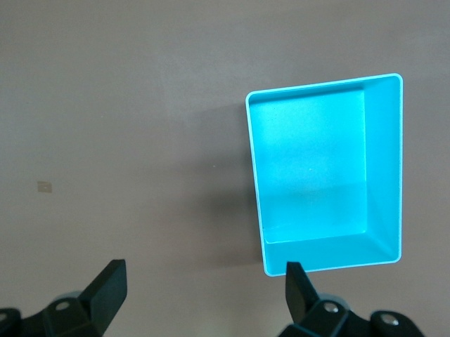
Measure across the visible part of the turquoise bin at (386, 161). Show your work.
Real span ≈ 25.5 cm
Edges: (255, 183), (402, 167)
Span in the image = √((402 - 255)² + (183 - 167)²) = 148 px
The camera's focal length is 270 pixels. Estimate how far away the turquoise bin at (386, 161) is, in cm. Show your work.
Depth = focal length · real span / span in the image = 270 · 25.5 / 148 = 46.5 cm
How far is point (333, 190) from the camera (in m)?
0.548
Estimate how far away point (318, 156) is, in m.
0.534
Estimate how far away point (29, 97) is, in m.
0.520
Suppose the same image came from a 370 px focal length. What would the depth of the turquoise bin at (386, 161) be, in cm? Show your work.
Depth = focal length · real span / span in the image = 370 · 25.5 / 148 = 63.8 cm
